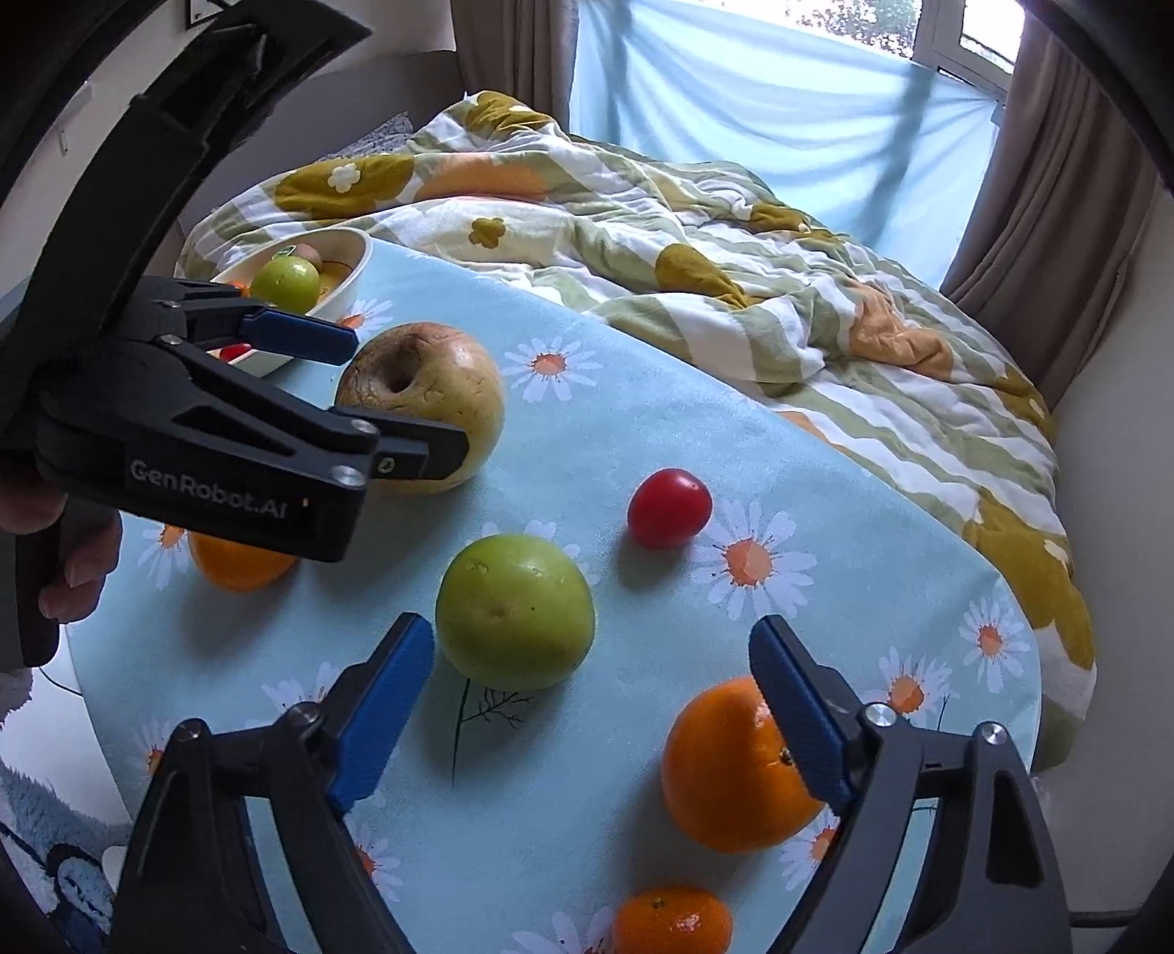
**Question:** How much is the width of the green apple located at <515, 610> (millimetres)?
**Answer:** 49 millimetres

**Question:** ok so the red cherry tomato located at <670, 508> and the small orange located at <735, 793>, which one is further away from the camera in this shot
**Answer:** the red cherry tomato

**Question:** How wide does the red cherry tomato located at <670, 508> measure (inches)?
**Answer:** 1.4 inches

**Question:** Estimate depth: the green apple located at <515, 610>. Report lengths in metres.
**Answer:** 0.122 metres

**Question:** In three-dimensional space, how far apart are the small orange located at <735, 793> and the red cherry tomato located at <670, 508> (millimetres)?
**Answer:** 105 millimetres

